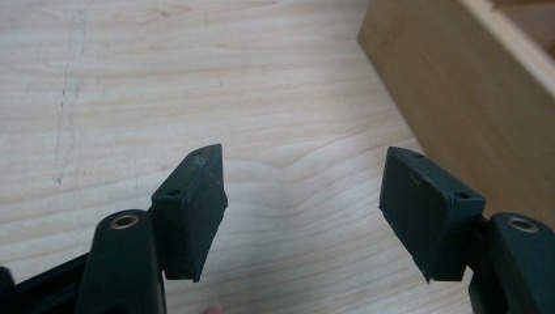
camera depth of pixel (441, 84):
16 centimetres.
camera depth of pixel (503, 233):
6 centimetres.
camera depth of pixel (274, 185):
16 centimetres.
